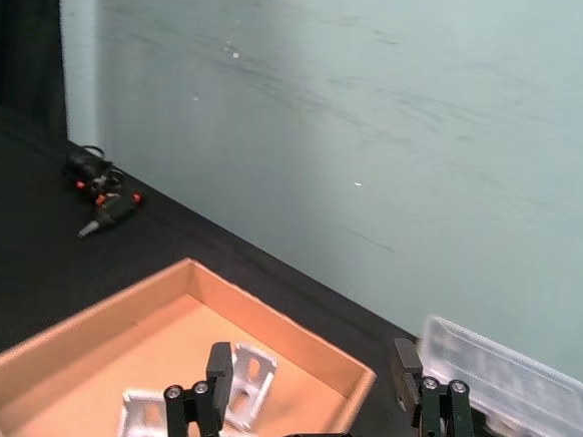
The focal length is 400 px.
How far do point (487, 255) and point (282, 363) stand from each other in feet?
1.413

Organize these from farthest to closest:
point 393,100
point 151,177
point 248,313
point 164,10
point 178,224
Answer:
1. point 151,177
2. point 164,10
3. point 393,100
4. point 178,224
5. point 248,313

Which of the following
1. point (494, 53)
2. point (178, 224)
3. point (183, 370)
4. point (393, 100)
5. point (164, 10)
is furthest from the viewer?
point (164, 10)

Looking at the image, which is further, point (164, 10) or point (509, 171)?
point (164, 10)

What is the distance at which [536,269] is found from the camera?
0.601 m

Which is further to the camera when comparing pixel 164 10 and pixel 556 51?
pixel 164 10

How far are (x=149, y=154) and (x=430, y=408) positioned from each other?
951mm

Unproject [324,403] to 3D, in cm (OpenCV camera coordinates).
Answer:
(2.7, 15.4, 32.7)

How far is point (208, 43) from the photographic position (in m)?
0.786

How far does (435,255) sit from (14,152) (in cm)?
67.5

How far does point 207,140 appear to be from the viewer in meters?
0.857

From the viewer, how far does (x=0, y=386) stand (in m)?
0.244

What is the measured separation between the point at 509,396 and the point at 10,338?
40.3 cm

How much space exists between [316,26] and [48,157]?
0.475 meters

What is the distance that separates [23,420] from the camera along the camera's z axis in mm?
249

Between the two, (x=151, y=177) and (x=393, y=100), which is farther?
(x=151, y=177)

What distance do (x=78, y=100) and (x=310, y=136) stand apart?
2.306ft

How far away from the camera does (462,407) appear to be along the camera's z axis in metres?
0.129

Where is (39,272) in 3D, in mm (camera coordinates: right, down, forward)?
(-241, 51, 369)

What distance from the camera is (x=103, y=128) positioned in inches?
40.47

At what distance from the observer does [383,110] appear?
65.2cm

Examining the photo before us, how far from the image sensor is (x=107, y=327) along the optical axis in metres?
0.314

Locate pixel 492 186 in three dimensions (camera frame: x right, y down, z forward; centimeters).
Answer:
(30.3, -4.8, 60.1)
